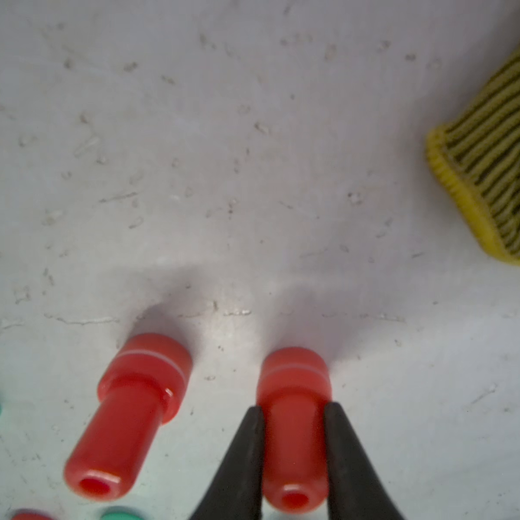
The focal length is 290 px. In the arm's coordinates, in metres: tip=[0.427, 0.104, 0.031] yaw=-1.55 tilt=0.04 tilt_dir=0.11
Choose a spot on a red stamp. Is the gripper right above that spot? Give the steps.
Red stamp: at (292, 445)
Where the gripper would land: (293, 419)
Error right in the picture ~ 0.000 m
Error up in the picture ~ 0.009 m, ignoring height (the point only appears below the landing spot because of the viewpoint)
Picture right, in the arm's axes = (cos(yaw), sin(yaw)) = (cos(-1.55), sin(-1.55)) = (0.021, -1.000)
Picture up, in the arm's axes = (-sin(yaw), cos(yaw)) = (1.000, 0.021)
Move = error right * picture right + error up * picture up = 0.000 * (0.021, -1.000) + 0.009 * (1.000, 0.021) = (0.009, 0.000) m
Goal = tip + move = (0.427, 0.104) + (0.009, 0.000) = (0.436, 0.104) m
Length of the move = sqrt(0.009**2 + 0.000**2) = 0.009 m
Lined up (within 0.02 m)? 0.009 < 0.02, so yes
